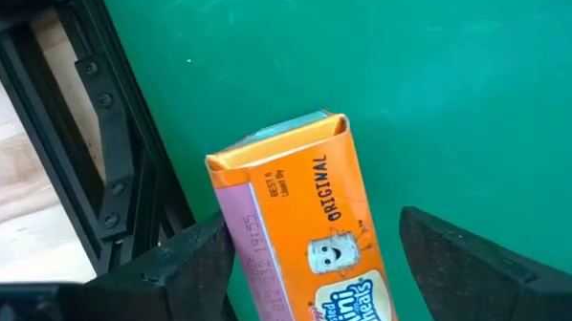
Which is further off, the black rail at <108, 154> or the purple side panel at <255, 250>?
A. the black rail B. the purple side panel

A. the black rail

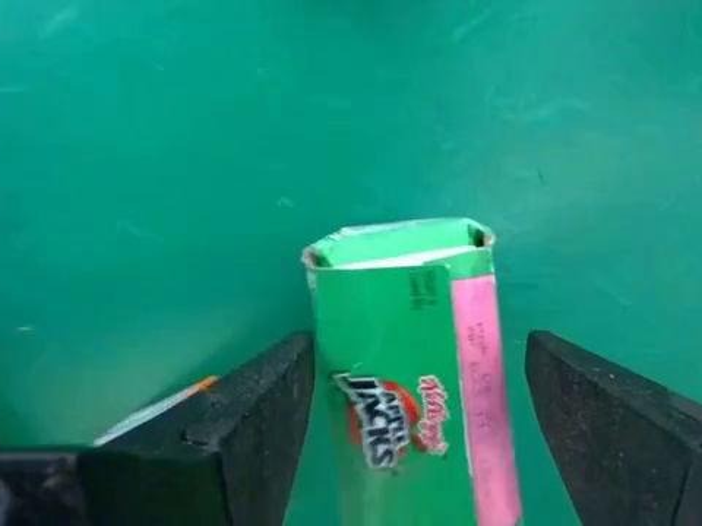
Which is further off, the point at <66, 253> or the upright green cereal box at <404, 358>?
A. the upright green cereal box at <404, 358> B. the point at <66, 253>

B. the point at <66, 253>

